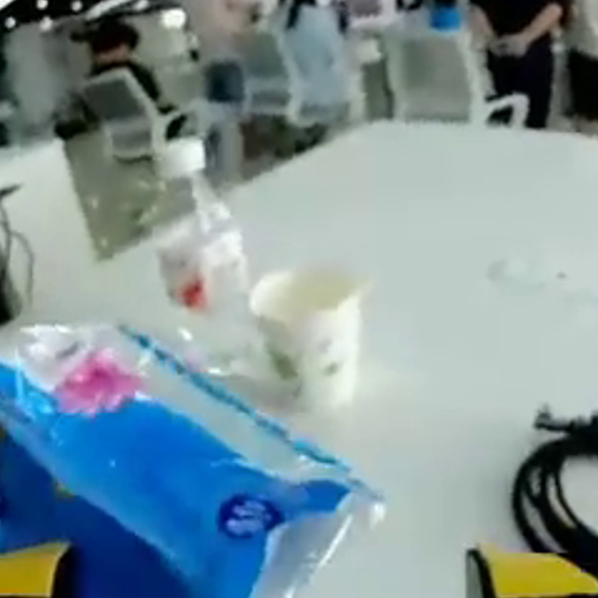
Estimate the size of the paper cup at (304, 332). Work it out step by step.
Real size ≈ 8.6 cm
Edges: (299, 398), (309, 268)
Apparent size = √((309 − 299)² + (398 − 268)²) = 130 px
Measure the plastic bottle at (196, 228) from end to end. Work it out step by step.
Real size ≈ 11.6 cm
Edges: (181, 142), (212, 312)
Apparent size = √((212 − 181)² + (312 − 142)²) = 173 px
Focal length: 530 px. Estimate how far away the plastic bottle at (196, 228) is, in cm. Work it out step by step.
Distance from the camera = focal length × real size / apparent size = 530 × 11.6 / 173 = 35.5 cm
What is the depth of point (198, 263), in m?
0.350
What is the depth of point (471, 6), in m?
2.090
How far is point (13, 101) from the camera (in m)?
4.123
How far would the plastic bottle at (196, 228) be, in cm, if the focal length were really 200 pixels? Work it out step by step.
Distance from the camera = focal length × real size / apparent size = 200 × 11.6 / 173 = 13.4 cm
